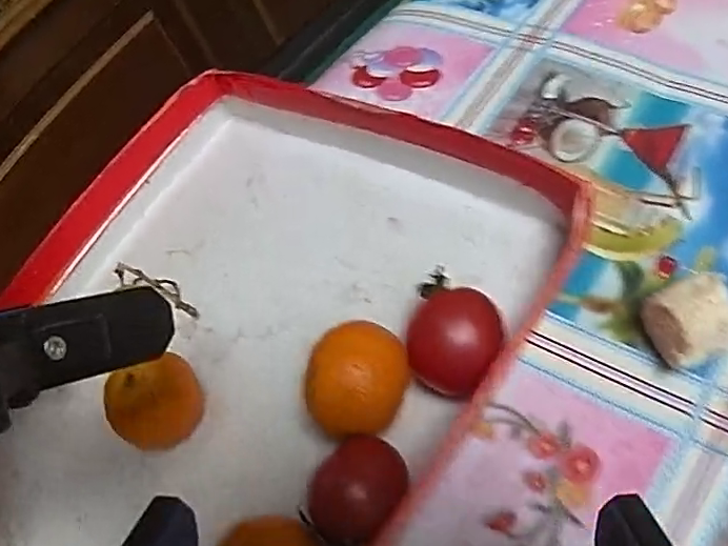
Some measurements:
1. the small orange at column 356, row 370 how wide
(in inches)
Looks like 1.1 inches.
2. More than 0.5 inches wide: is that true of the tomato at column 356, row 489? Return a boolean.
True
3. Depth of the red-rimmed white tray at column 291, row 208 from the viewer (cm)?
Somewhere near 26.1 centimetres.
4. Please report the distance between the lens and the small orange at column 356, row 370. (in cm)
It's 18.1 centimetres away.
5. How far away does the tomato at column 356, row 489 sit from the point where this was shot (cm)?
About 17.0 centimetres.
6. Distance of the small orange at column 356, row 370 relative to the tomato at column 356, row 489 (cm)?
I get 3.3 centimetres.
